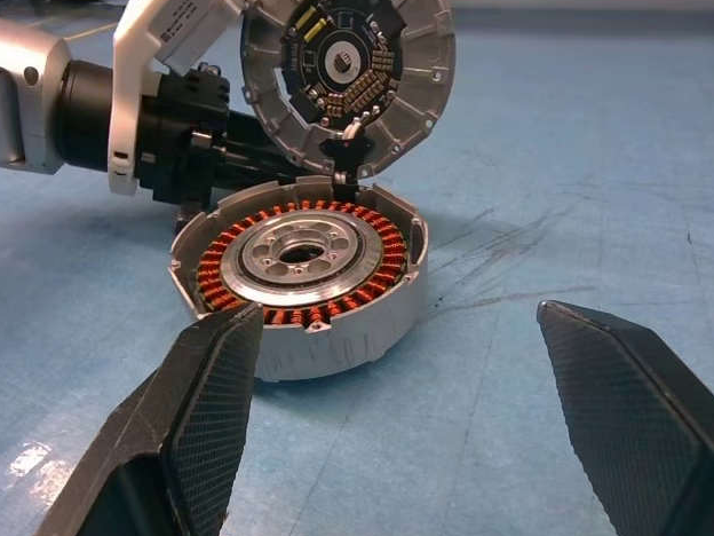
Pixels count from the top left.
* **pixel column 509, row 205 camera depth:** 23.2 centimetres.
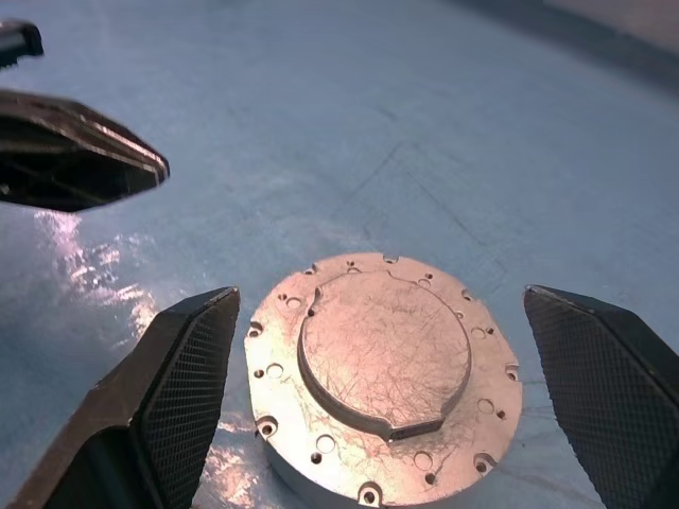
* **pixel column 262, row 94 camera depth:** 31.9 centimetres.
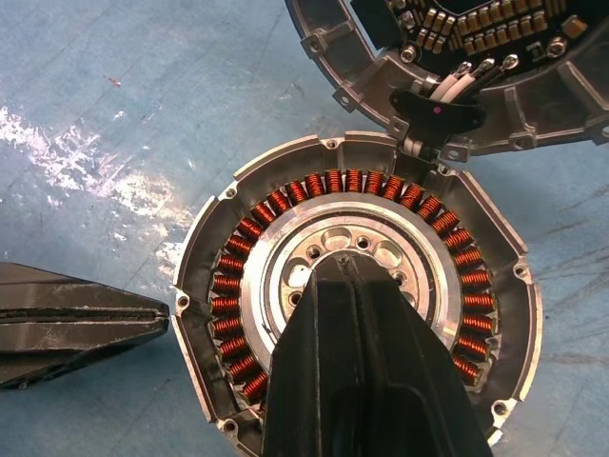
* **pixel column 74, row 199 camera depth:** 15.3 centimetres.
